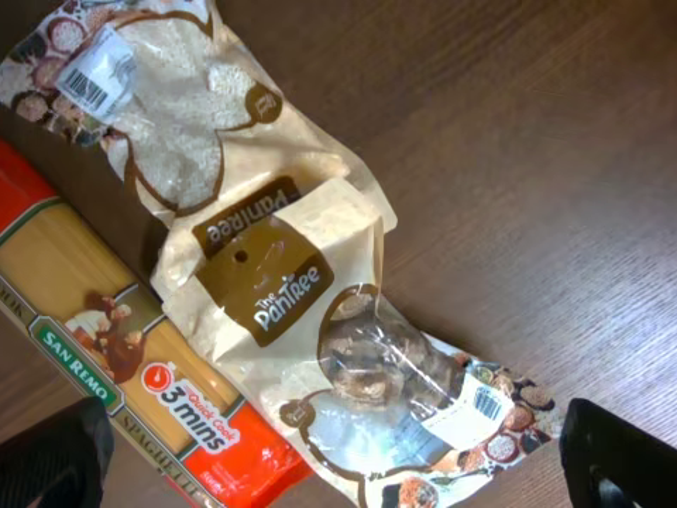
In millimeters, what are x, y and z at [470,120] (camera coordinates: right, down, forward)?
(84, -85, 291)

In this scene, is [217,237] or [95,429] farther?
[217,237]

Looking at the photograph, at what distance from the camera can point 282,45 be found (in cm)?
29.3

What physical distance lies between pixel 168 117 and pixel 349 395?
204 millimetres

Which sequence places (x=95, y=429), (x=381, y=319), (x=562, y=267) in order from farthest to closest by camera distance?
(x=562, y=267), (x=381, y=319), (x=95, y=429)

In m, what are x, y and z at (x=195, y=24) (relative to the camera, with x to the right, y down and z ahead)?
(-0.088, -0.140, 0.278)

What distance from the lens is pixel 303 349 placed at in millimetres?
277

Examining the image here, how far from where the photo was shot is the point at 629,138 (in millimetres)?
285

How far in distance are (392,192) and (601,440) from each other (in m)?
0.232

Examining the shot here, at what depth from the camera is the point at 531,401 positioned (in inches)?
10.89

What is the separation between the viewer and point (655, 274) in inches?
11.62

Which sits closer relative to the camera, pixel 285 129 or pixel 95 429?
pixel 95 429

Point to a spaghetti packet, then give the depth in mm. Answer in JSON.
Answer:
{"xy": [75, 325], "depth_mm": 292}

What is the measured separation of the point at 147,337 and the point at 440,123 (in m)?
0.233

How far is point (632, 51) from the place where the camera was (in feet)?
0.912

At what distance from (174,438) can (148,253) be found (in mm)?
124

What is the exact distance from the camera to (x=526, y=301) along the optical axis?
304 millimetres

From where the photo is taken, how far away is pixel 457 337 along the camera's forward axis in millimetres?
311
